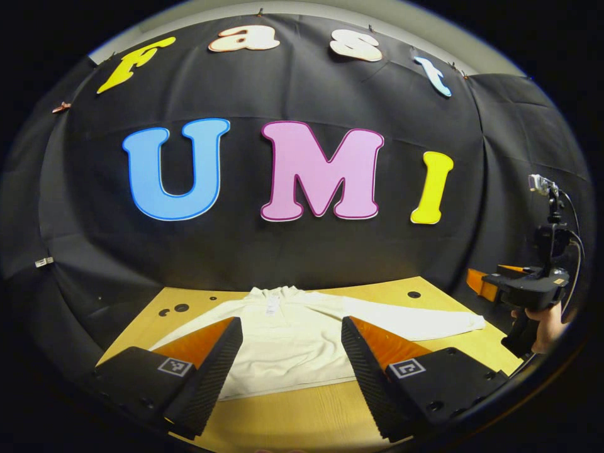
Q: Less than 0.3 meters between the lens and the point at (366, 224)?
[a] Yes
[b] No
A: [b] No
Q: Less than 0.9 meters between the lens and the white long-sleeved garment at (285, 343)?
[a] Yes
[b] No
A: [a] Yes
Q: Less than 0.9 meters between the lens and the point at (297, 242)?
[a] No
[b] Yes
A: [b] Yes
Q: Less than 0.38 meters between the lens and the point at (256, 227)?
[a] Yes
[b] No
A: [b] No
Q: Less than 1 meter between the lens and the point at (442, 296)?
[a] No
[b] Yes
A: [b] Yes
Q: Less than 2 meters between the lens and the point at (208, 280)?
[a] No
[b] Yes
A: [b] Yes
